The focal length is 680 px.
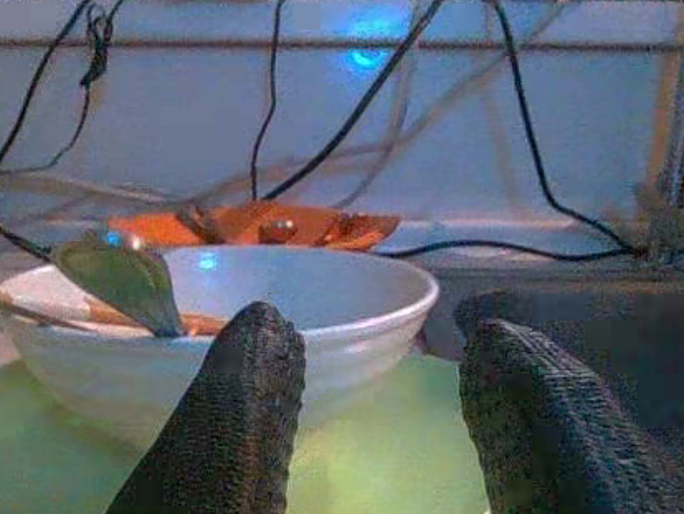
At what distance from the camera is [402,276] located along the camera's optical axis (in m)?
0.29

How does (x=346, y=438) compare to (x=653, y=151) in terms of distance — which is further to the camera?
(x=653, y=151)

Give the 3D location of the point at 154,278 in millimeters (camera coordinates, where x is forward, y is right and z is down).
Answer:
(189, -54, 6)

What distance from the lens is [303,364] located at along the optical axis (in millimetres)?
102

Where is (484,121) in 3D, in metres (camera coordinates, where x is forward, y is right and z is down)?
(0.658, 0.139, -0.131)

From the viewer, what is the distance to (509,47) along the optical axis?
565mm

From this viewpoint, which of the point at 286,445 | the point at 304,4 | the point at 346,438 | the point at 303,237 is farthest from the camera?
the point at 304,4

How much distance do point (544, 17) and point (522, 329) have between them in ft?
1.93

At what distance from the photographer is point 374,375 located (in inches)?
8.85

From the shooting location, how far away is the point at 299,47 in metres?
0.63

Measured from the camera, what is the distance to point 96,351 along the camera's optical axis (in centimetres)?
19.2

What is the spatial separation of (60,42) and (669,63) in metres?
0.57

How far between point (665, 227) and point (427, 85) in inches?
10.01

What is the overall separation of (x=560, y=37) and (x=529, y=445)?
2.046 feet

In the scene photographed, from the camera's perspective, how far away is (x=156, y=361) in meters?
0.19

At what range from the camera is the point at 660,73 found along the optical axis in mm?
653

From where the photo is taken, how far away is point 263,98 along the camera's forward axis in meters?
0.64

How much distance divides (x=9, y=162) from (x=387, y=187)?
37.0 cm

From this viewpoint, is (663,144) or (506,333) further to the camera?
(663,144)

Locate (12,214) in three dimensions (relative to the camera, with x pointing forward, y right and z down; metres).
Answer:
(0.642, -0.322, -0.041)

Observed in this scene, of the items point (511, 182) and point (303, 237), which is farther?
point (511, 182)

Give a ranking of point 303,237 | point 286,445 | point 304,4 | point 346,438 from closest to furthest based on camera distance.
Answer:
point 286,445
point 346,438
point 303,237
point 304,4
